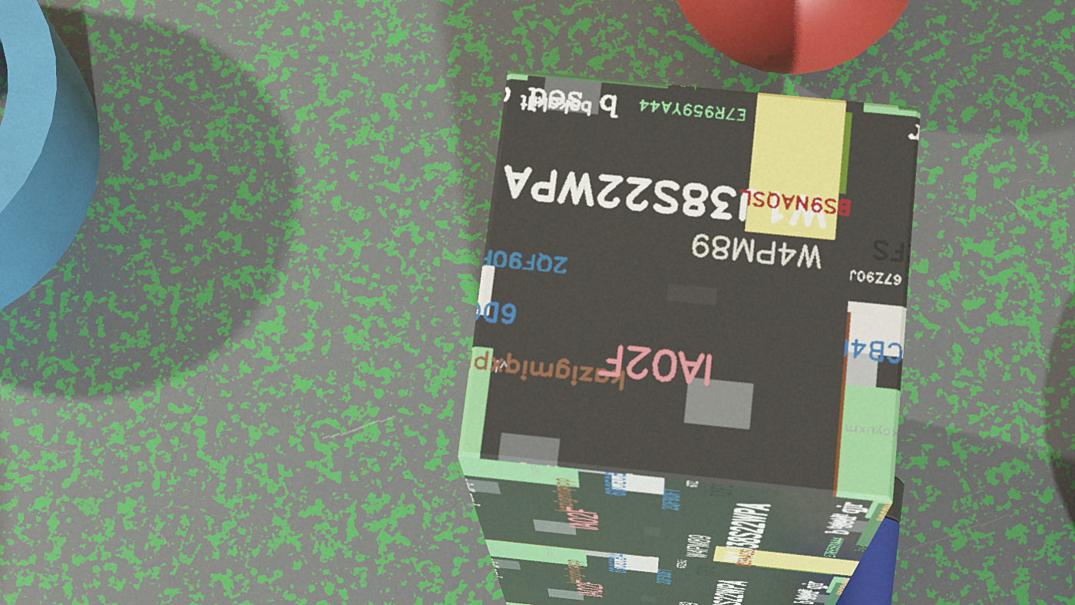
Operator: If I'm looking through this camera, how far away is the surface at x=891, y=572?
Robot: The distance from the camera to the surface at x=891, y=572 is 54.9 cm.
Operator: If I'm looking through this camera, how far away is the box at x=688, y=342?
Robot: The distance from the camera to the box at x=688, y=342 is 37.2 cm.
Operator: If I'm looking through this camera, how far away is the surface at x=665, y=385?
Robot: The distance from the camera to the surface at x=665, y=385 is 37.0 cm.
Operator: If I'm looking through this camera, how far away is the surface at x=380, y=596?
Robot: The distance from the camera to the surface at x=380, y=596 is 56.5 cm.
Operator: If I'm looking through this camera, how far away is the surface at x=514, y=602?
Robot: The distance from the camera to the surface at x=514, y=602 is 51.1 cm.
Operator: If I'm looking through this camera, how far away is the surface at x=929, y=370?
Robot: The distance from the camera to the surface at x=929, y=370 is 57.7 cm.
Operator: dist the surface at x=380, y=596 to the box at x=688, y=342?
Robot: distance from the surface at x=380, y=596 to the box at x=688, y=342 is roughly 21.5 cm
